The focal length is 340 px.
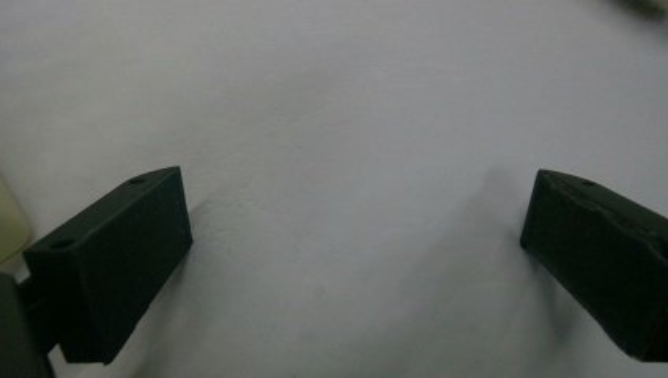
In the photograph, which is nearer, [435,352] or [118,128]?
[435,352]

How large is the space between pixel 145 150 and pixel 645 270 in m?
0.123

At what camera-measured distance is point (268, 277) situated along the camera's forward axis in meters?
0.091

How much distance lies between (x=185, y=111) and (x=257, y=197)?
4.1 centimetres

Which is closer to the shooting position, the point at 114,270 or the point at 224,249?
the point at 114,270

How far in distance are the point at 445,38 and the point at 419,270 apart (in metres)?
0.089

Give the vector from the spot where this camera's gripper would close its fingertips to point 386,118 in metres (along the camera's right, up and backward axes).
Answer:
(0.008, 0.025, -0.002)

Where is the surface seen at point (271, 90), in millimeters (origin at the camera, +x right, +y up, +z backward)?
(-21, 34, -117)

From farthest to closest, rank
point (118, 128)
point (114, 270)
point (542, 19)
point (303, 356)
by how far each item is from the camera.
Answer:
point (542, 19) > point (118, 128) > point (303, 356) > point (114, 270)

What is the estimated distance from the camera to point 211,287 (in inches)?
3.53

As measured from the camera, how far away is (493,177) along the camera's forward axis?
4.14 inches

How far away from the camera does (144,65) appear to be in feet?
0.396

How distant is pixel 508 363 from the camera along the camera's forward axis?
0.083 meters

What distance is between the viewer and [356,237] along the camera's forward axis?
9.6 centimetres

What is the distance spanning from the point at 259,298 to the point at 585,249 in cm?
7.4

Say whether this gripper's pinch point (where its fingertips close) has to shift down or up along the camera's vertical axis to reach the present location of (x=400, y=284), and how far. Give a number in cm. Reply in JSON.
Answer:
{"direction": "down", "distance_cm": 2.3}

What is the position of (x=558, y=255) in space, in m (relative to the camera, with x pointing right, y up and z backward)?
(0.049, -0.014, -0.074)

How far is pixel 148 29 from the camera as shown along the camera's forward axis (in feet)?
0.419

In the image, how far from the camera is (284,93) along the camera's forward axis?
0.117 metres

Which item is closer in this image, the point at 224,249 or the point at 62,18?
the point at 224,249

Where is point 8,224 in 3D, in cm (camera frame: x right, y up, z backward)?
(-8.3, -0.9, -8.7)

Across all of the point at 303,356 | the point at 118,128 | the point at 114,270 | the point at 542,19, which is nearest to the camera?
the point at 114,270

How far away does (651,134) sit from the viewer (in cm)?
11.3

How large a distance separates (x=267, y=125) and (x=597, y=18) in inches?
5.46

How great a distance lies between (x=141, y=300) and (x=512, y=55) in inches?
5.53

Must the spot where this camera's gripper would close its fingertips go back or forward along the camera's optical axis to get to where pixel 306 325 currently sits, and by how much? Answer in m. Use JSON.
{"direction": "back", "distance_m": 0.025}

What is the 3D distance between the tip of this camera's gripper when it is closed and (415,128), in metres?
0.027
